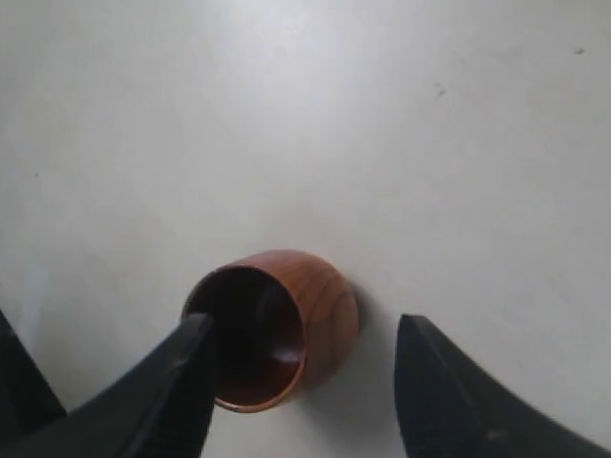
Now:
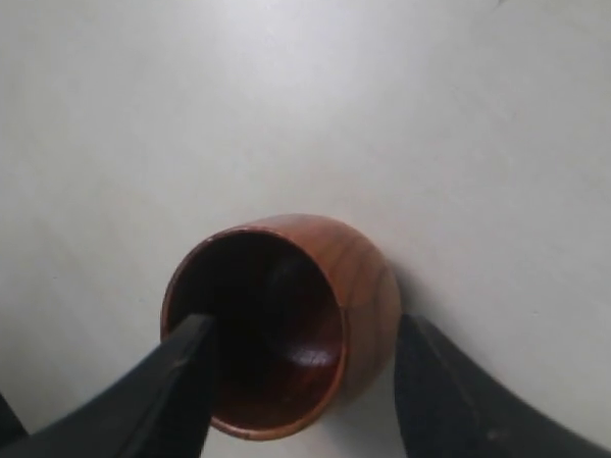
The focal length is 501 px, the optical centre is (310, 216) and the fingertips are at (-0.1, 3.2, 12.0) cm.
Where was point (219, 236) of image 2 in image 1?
[222, 269]
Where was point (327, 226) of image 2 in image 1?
[302, 261]
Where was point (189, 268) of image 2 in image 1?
[199, 293]
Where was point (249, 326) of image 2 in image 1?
[241, 333]
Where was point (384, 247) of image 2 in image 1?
[348, 276]
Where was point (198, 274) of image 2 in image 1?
[206, 297]
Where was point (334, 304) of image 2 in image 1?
[299, 319]
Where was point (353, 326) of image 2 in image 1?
[311, 335]
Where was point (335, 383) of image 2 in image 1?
[297, 375]
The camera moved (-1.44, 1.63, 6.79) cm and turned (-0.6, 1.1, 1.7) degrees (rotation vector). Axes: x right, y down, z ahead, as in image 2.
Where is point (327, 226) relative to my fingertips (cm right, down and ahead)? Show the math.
Same point in image 1: (302, 261)
Lens distortion: small
Corrected for the turn = (302, 261) rotated by (0.6, -1.1, -1.7) degrees = (294, 256)
Disparity in x = 294 - 327 = -33 px
Pixels from centre = 294 - 310 = -16 px
Depth = (focal length * move right - pixels from centre * move ahead) / disparity = (501 * (-1.44) - (-16) * 6.79) / (-33) = (-721.44 - (-108.64)) / (-33) = -612.8 / (-33) = 18.6 cm
Right of the camera = (x - centre x) * depth / focal length = (327 - 310) * 18.6 / 501 = 0.6 cm
Down from the camera = (y - centre y) * depth / focal length = (226 - 216) * 18.6 / 501 = 0.4 cm
From the fingertips = (right, down, depth) - fingertips = (0.6, 0.4, 18.6) - (-0.1, 3.2, 12.0) = (0.7, -2.8, 6.6) cm
Between the fingers? no
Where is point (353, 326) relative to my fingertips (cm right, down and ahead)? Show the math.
Same point in image 1: (311, 335)
Lens distortion: small
Corrected for the turn = (311, 335) rotated by (0.6, -1.1, -1.7) degrees = (305, 330)
Disparity in x = 305 - 353 = -48 px
Pixels from centre = 305 - 310 = -5 px
Depth = (focal length * move right - pixels from centre * move ahead) / disparity = (501 * (-1.44) - (-5) * 6.79) / (-48) = (-721.44 - (-33.95)) / (-48) = -687.49 / (-48) = 14.3 cm
Right of the camera = (x - centre x) * depth / focal length = (353 - 310) * 14.3 / 501 = 1.2 cm
Down from the camera = (y - centre y) * depth / focal length = (326 - 216) * 14.3 / 501 = 3.1 cm
From the fingertips = (right, down, depth) - fingertips = (1.2, 3.1, 14.3) - (-0.1, 3.2, 12.0) = (1.3, -0.1, 2.3) cm
Between the fingers? no
